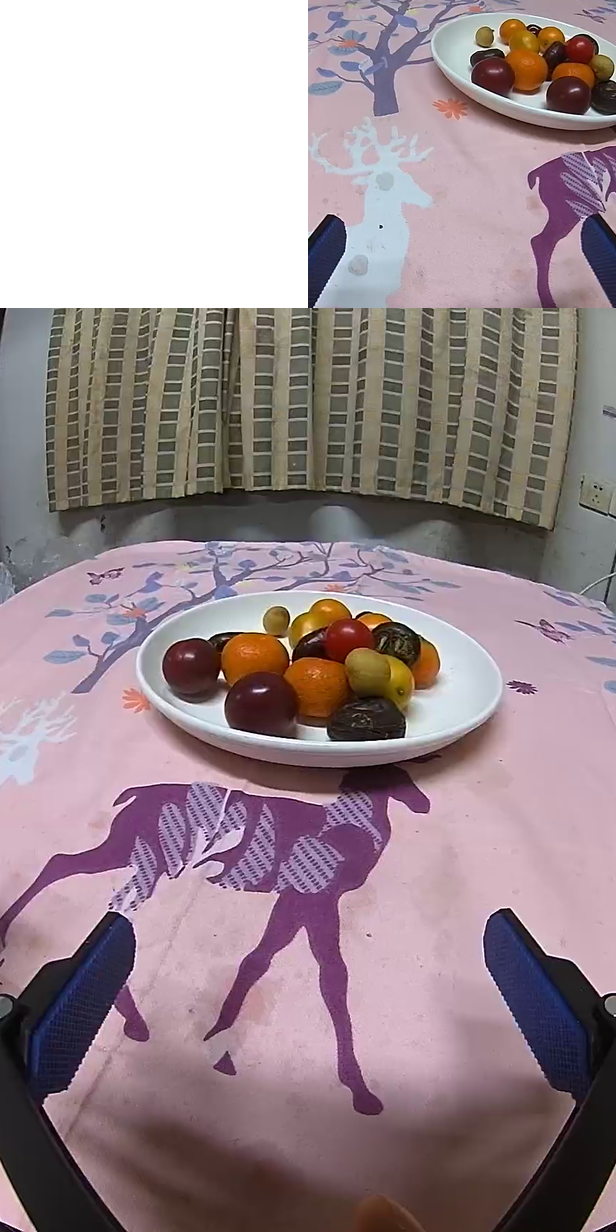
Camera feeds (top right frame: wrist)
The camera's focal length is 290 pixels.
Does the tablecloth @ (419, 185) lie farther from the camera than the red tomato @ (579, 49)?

No

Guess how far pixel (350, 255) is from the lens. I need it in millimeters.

161 millimeters

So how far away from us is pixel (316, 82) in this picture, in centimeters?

28.6 centimeters

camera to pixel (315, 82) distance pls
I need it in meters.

0.286 meters

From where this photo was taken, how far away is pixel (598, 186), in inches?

8.4 inches

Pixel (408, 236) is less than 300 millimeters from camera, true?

Yes

